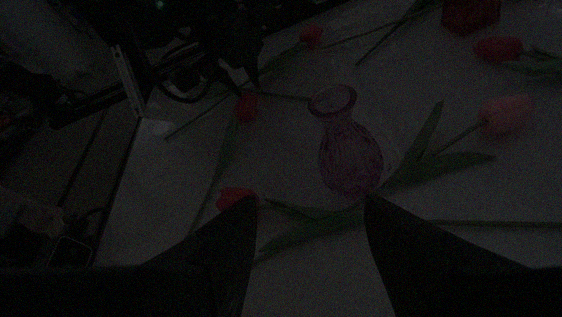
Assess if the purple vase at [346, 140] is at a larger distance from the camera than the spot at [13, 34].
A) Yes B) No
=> B)
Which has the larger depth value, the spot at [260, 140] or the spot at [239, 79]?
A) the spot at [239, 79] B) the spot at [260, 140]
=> A)
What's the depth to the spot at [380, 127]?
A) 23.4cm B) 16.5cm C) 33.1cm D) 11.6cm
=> C)
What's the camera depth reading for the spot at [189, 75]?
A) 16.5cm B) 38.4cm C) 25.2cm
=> B)
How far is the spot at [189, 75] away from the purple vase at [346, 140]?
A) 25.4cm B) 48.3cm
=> A)
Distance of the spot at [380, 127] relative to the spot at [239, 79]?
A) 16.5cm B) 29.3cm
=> B)
